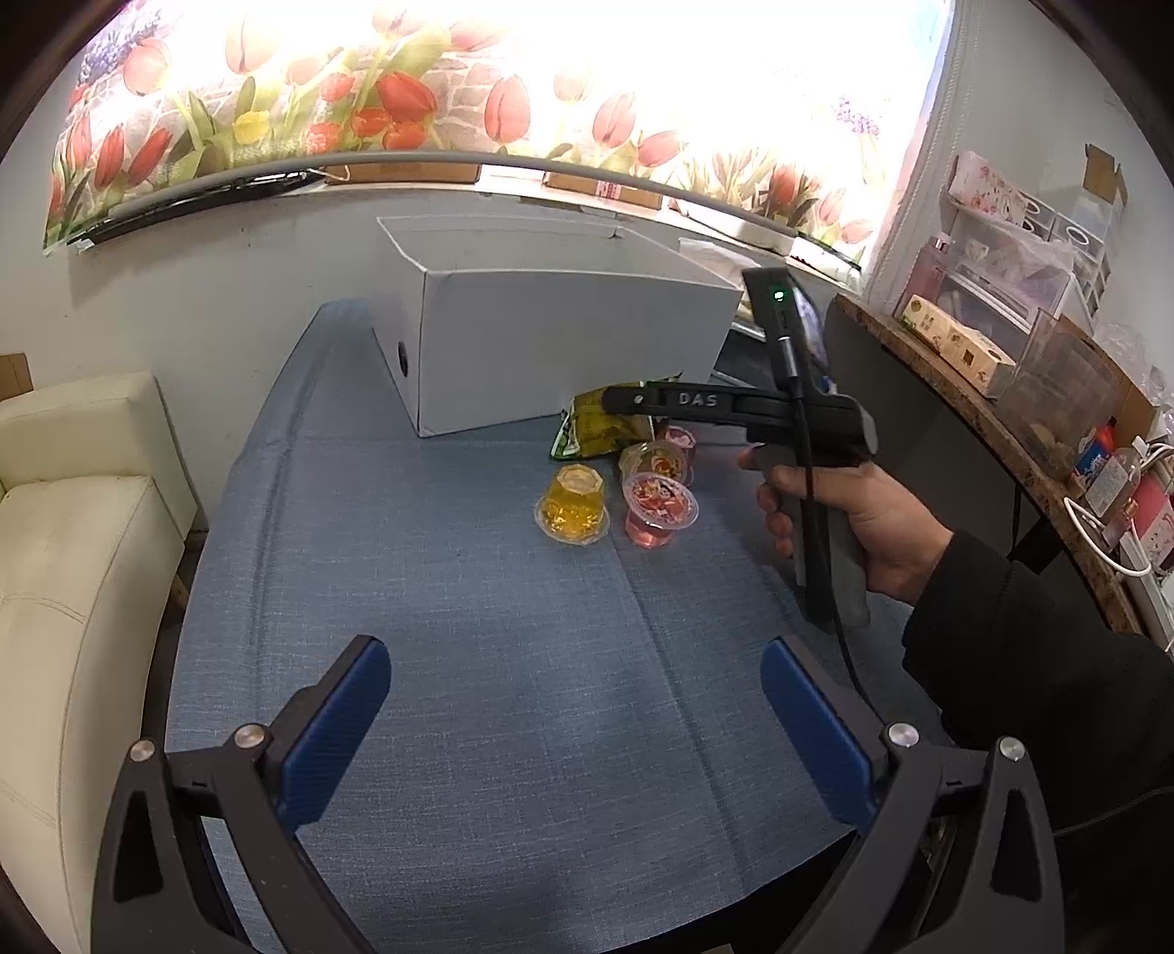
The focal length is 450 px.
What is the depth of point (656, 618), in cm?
23.9
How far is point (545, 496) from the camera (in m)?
0.269
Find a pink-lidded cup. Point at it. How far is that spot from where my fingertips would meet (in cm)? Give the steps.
Where the fingertips would meet: pixel (578, 626), depth ~ 13.1 cm
Pink-lidded cup: pixel (662, 505), depth ~ 26.6 cm
Forward = object depth - fingertip depth = 26.6 - 13.1 = 13.5 cm
Right of the fingertips ~ 4.9 cm
Down from the fingertips ~ -3.7 cm
Distance = sqrt(forward**2 + right**2 + down**2) = sqrt(13.5**2 + 4.9**2 + (-3.7)**2) = 14.8 cm
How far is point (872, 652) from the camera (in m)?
0.251
